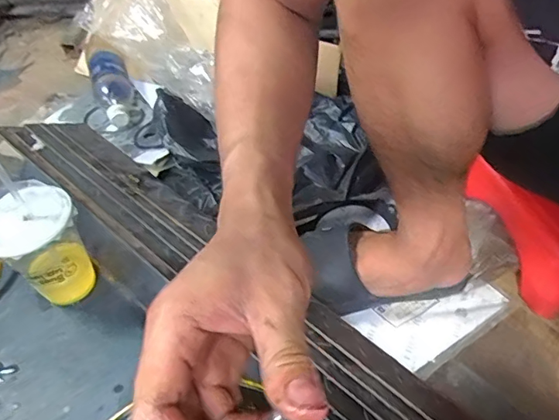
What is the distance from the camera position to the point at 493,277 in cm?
57.4

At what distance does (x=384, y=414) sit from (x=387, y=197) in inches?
13.12

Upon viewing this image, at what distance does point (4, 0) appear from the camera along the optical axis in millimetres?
1135

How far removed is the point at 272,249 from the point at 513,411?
0.398 meters

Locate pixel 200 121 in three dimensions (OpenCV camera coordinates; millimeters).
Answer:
(-115, -130, 717)

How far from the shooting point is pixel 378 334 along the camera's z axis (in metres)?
0.557

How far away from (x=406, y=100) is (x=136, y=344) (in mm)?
411

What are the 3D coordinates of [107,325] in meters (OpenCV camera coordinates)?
(-0.197, 0.132, 0.579)

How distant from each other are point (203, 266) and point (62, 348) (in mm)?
414

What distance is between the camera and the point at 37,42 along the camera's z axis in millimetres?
1087

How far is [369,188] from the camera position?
2.153 feet

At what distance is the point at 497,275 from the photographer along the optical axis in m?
0.576

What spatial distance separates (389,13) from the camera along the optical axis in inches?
10.58

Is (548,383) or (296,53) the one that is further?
(548,383)

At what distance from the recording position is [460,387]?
0.511 metres

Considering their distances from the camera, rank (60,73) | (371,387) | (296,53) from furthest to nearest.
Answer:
(60,73), (371,387), (296,53)

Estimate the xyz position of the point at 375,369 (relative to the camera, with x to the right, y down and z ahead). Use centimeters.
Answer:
(8.4, 13.8, 42.8)

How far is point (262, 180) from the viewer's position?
285 mm

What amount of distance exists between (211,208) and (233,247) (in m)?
0.381

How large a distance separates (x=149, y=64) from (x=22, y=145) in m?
0.253

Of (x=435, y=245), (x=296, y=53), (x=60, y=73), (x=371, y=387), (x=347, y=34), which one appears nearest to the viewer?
(x=347, y=34)

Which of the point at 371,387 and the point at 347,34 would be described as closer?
the point at 347,34
